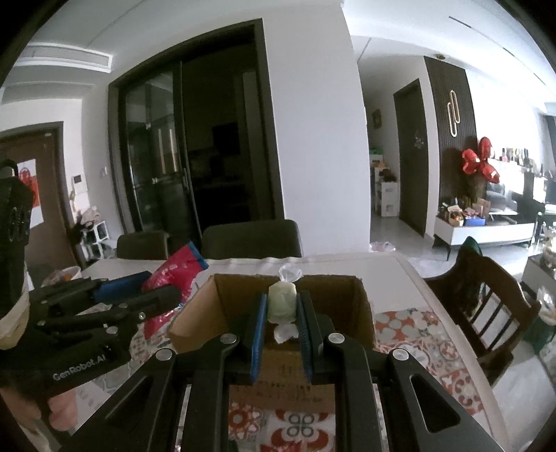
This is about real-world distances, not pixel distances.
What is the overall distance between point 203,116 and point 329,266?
1510mm

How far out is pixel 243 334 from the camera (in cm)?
8.1

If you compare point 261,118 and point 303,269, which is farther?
point 261,118

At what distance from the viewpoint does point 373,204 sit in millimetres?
3455

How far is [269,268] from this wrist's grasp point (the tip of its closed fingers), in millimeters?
538

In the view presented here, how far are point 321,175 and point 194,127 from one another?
41.97 inches

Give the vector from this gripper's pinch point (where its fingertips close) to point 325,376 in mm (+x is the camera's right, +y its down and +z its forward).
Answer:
(14, 11, -67)

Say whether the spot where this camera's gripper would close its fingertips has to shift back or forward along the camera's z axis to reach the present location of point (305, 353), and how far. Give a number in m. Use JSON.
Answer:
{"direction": "back", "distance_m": 0.055}

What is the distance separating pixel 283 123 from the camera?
4.044 ft

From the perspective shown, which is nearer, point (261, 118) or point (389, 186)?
point (261, 118)

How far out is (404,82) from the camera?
80.12 inches

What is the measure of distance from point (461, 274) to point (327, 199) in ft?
3.319

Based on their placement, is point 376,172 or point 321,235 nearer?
point 321,235

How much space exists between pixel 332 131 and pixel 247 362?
1408mm

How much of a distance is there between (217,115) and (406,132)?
2720 mm

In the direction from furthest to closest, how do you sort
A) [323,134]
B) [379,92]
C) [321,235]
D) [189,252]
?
[379,92] → [321,235] → [323,134] → [189,252]

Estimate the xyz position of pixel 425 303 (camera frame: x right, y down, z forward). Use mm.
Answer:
(335, 147, 399)

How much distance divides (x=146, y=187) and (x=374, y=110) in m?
4.130

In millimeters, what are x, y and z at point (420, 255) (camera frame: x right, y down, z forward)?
(1564, 175, 2043)

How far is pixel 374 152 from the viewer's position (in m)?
3.634

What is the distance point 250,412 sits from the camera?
0.773 feet

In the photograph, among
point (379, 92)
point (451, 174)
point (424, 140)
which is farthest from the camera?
point (379, 92)

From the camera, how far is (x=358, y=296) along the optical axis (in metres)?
0.281

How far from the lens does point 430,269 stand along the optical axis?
1756mm

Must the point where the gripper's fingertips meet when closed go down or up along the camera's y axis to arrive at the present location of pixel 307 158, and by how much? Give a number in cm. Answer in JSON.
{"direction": "up", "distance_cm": 55.7}

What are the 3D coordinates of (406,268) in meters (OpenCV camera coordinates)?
(0.364, 0.086, 0.545)

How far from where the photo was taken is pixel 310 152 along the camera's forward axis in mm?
1287
